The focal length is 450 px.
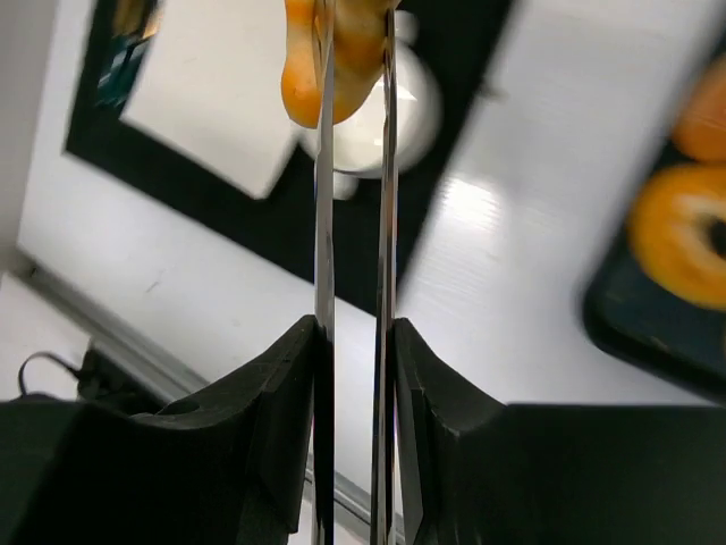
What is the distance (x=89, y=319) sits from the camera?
0.580 meters

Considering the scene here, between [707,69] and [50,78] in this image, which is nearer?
[707,69]

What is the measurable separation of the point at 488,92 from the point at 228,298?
328 mm

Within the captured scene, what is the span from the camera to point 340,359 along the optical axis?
0.433 m

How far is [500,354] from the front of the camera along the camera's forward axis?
14.61 inches

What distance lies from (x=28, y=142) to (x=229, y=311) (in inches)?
14.96

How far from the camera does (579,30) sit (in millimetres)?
326

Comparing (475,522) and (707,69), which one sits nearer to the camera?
(475,522)

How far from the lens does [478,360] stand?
14.93 inches

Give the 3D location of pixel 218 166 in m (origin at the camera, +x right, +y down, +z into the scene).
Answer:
(-0.157, -0.104, 0.450)

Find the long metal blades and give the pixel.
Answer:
[323, 170]

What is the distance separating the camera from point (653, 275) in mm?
297

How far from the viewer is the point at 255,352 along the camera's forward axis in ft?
1.560

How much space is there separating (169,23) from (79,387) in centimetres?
45.9

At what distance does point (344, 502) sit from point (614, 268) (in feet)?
1.114

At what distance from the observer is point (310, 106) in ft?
0.617

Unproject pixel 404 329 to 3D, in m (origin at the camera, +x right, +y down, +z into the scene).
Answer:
(0.009, 0.017, 0.129)

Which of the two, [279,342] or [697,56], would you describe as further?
[697,56]
